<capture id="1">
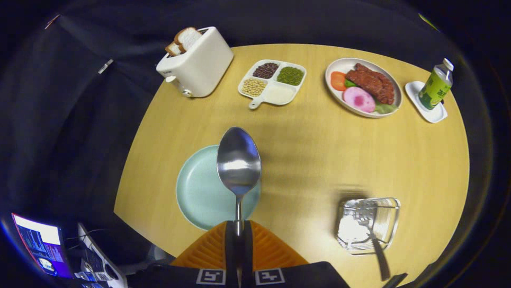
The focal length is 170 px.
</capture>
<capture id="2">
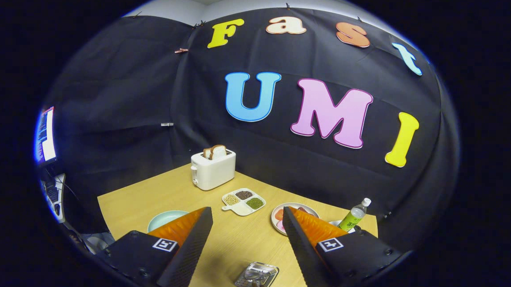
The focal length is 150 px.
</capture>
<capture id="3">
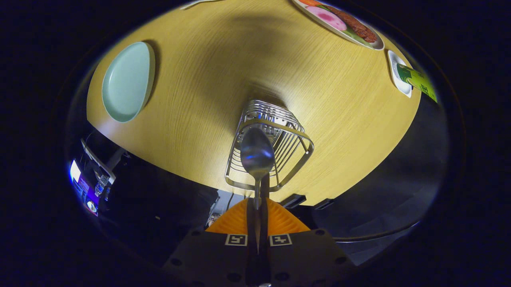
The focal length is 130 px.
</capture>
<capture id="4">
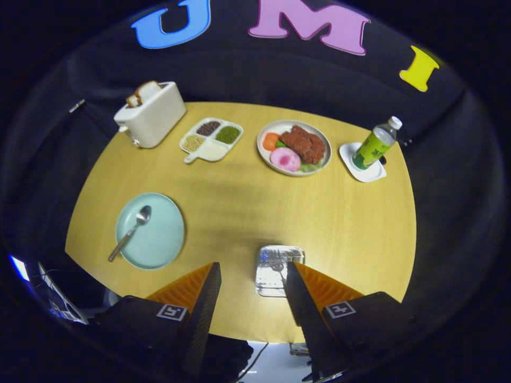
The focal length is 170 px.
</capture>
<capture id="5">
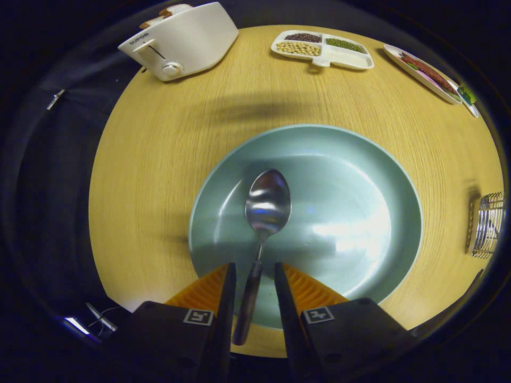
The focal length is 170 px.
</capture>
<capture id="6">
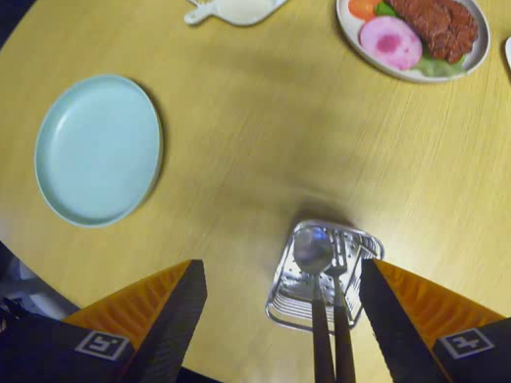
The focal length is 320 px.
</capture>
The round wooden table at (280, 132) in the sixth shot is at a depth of 338mm.
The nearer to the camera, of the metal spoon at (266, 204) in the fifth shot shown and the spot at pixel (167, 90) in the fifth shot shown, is the metal spoon at (266, 204) in the fifth shot shown.
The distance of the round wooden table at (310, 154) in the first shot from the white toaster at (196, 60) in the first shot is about 378mm.
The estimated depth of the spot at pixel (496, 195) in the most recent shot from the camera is 289mm.
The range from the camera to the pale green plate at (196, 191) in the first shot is 371mm.
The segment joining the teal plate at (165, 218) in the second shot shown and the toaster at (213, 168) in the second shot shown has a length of 324mm.
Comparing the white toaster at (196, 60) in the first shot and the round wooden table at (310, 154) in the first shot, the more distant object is the white toaster.
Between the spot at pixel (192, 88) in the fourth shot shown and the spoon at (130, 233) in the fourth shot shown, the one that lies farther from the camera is the spot at pixel (192, 88) in the fourth shot shown.
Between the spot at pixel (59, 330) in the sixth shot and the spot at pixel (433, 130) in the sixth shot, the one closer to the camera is the spot at pixel (59, 330) in the sixth shot.
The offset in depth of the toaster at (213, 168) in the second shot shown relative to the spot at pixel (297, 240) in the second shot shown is 530mm.
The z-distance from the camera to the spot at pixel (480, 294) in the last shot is 286mm.
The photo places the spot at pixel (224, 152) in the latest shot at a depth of 349mm.
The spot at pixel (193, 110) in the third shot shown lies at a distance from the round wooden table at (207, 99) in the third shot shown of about 35mm.
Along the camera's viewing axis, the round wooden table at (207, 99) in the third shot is 177mm out.
